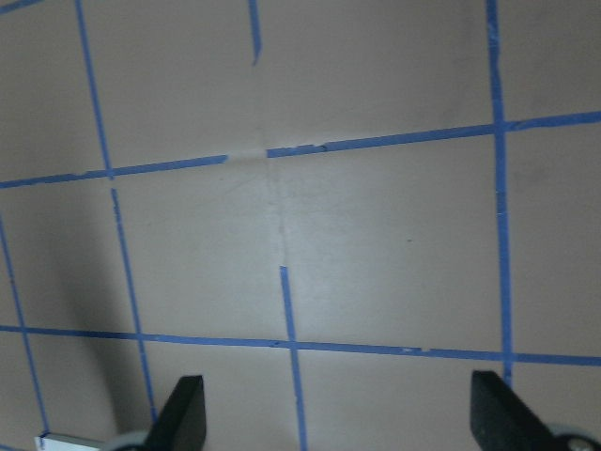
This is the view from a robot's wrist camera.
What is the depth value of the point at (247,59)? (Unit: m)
0.500 metres
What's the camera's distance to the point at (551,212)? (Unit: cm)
42.7 centimetres
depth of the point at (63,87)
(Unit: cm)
59.7 centimetres
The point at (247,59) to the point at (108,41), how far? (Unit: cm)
20.0 centimetres
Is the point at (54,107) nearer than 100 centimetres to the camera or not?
yes
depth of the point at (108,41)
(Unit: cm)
55.8 centimetres
